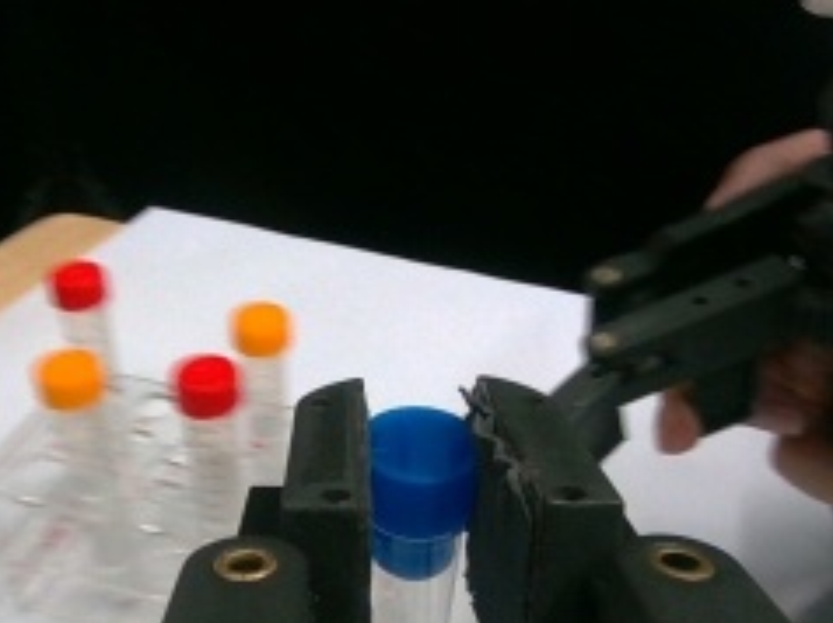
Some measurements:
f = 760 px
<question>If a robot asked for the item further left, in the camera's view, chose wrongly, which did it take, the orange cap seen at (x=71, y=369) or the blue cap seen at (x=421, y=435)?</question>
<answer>the blue cap</answer>
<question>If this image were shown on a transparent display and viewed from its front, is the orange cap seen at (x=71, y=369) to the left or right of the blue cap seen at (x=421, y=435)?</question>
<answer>left</answer>
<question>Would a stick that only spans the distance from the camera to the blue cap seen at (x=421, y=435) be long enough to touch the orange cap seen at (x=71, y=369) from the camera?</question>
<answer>no</answer>
